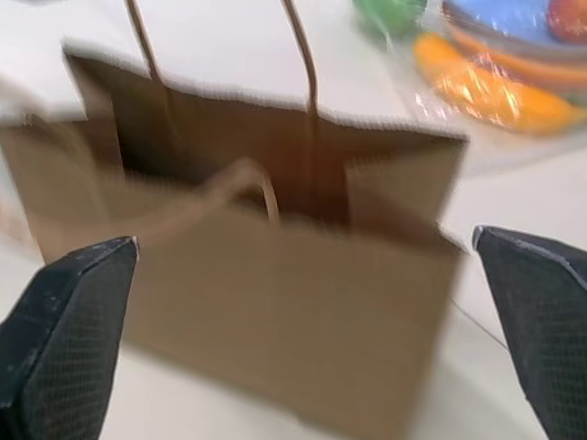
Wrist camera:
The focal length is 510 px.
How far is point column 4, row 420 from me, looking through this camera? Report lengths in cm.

5.5cm

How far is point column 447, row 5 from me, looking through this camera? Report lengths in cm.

49.3cm

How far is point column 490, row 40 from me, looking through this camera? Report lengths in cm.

46.7cm

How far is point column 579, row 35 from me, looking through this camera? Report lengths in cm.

44.9cm

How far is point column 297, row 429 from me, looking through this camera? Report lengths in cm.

28.8cm

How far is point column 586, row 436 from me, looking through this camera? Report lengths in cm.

7.4cm

